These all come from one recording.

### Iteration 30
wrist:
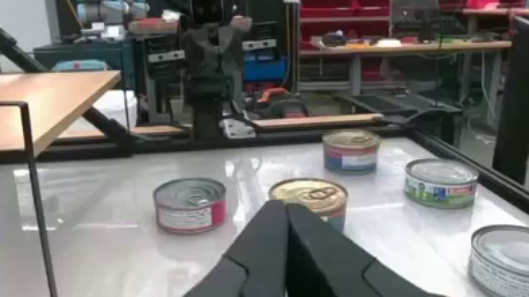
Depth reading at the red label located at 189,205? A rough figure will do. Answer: ~48 cm

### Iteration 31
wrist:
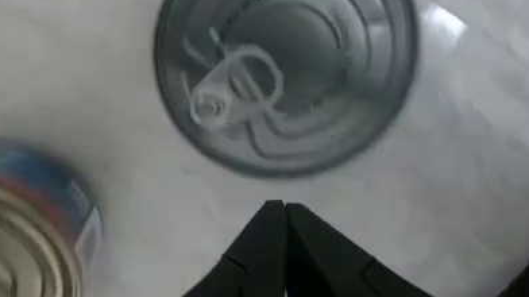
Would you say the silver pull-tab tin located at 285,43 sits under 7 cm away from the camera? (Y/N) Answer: N
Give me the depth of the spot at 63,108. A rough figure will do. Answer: ~17 cm
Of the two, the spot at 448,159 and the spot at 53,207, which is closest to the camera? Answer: the spot at 53,207
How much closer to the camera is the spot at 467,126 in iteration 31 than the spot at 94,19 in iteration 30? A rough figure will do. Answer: 245 cm
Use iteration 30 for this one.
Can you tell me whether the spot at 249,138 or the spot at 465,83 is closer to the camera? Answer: the spot at 249,138
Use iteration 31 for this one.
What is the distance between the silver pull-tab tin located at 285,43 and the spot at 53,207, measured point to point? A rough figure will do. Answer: ~11 cm
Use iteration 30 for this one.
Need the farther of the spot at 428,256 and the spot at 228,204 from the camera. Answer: the spot at 228,204
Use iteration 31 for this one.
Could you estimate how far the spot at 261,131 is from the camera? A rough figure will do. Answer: ~18 cm
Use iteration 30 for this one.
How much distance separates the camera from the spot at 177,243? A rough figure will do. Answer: ~47 cm
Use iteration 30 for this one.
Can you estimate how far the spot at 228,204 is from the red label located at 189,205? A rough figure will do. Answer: ~9 cm
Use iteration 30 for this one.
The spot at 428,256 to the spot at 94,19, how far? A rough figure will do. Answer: ~266 cm
